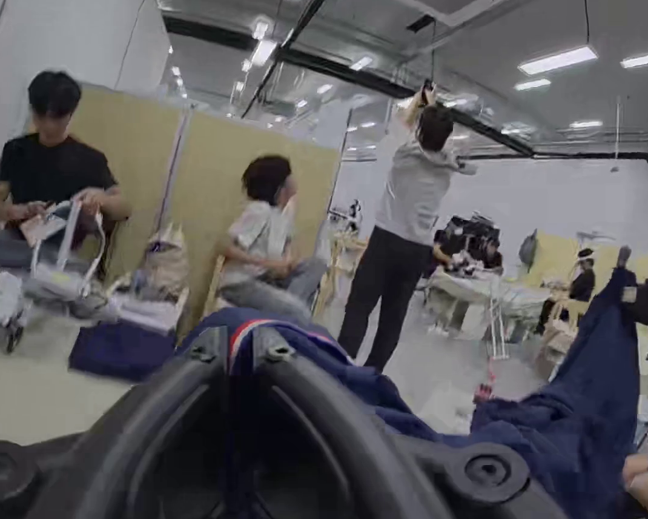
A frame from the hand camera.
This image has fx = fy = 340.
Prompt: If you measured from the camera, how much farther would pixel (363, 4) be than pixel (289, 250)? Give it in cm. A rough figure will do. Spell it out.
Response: Four hundred three centimetres

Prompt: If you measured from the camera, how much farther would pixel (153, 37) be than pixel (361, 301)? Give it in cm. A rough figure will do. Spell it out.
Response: One hundred seventy-seven centimetres

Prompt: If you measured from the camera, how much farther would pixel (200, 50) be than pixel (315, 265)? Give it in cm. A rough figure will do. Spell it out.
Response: Three hundred seventy-nine centimetres

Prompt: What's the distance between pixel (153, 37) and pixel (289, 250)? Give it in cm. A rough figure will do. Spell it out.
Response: Four hundred twelve centimetres

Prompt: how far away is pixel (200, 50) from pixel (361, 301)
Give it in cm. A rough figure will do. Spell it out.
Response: Six hundred twenty-two centimetres

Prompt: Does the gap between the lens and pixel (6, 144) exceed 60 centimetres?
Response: Yes

